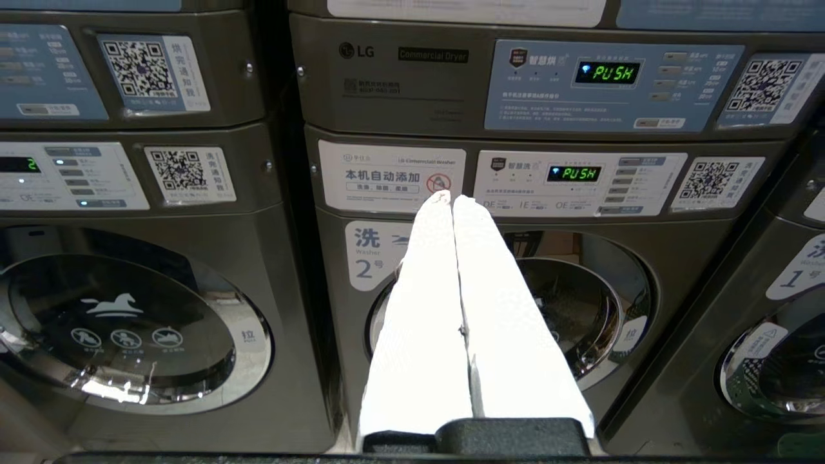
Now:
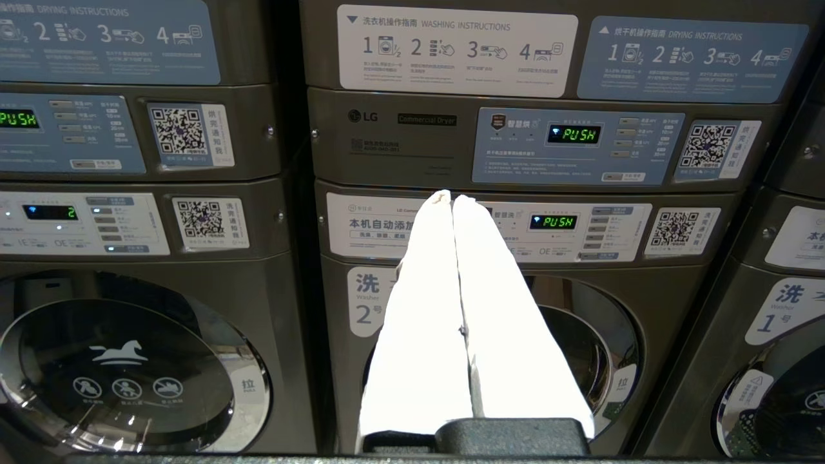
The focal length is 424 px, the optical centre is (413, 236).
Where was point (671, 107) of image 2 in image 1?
[729, 38]
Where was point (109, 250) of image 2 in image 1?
[82, 205]
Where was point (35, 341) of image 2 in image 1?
[26, 291]
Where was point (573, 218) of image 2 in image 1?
[597, 169]
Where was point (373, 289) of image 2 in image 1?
[373, 244]
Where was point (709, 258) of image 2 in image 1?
[740, 211]
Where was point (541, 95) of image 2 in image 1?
[572, 24]
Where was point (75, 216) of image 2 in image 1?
[36, 169]
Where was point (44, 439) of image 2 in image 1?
[52, 382]
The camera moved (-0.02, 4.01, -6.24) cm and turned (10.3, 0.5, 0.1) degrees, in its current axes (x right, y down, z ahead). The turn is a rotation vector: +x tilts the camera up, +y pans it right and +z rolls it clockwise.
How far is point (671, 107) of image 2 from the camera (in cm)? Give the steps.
In image 1: (729, 38)
Lens distortion: small
With the camera's turn undone = (729, 38) rotated by (-10.3, -0.5, -0.1) degrees = (703, 125)
Parallax in x = 703 - 671 = 32 px
Pixels from centre = 703 - 413 = 290 px
Depth = (focal length · move right - pixels from centre · move ahead) / parallax = (424 · (-0.02) - 290 · (-6.24)) / 32 = (-8.48 - (-1809.6)) / 32 = 1801.12 / 32 = 56.3 cm
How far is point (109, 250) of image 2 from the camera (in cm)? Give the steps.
In image 1: (82, 205)
Lens distortion: small
With the camera's turn undone = (82, 205) rotated by (-10.3, -0.5, -0.1) degrees = (75, 282)
Parallax in x = 75 - 109 = -34 px
Pixels from centre = 75 - 413 = -338 px
Depth = (focal length · move right - pixels from centre · move ahead) / parallax = (424 · (-0.02) - (-338) · (-6.24)) / (-34) = (-8.48 - 2109.12) / (-34) = -2117.6 / (-34) = 62.3 cm
